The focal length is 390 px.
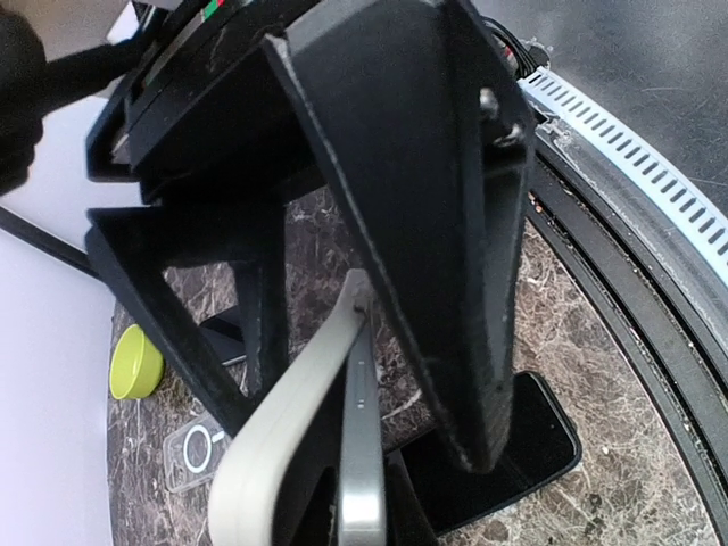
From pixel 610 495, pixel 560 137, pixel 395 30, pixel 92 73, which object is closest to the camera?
pixel 395 30

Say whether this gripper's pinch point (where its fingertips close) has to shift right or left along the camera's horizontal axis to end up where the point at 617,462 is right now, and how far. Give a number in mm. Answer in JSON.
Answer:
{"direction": "right", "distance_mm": 160}

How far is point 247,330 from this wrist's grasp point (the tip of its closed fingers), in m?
0.06

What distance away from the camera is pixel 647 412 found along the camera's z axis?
0.19 meters

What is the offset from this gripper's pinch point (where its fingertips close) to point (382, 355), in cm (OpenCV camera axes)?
(2.1, 1.3, 22.5)

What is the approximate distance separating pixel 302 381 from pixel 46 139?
0.76 metres

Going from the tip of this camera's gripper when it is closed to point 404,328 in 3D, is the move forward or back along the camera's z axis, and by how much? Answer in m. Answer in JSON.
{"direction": "back", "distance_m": 0.037}

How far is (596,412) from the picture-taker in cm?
20.6

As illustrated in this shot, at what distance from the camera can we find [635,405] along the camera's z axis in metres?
0.19

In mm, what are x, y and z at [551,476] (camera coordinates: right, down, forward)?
(119, 122, 194)

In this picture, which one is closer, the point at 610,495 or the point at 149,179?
the point at 149,179

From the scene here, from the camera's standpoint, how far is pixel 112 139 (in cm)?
9.0

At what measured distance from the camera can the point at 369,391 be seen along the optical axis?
0.275 feet

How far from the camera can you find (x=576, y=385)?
22.2cm

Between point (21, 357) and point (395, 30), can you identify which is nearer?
point (395, 30)

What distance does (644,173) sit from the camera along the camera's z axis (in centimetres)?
24.1

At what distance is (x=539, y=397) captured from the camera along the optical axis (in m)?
0.22

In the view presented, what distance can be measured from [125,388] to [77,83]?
0.55 m

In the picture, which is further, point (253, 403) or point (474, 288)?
point (253, 403)

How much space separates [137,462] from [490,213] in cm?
58.9

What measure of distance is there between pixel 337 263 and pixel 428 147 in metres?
0.35

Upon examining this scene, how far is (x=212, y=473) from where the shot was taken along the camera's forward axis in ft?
1.18

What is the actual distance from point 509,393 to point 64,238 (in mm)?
928

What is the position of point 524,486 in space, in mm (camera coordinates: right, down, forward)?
(106, 131, 202)

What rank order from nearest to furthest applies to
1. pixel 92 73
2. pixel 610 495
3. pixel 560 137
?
pixel 92 73 → pixel 610 495 → pixel 560 137

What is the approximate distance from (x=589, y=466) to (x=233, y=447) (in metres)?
0.23

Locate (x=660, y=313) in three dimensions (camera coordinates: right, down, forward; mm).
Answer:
(203, 26, 204)
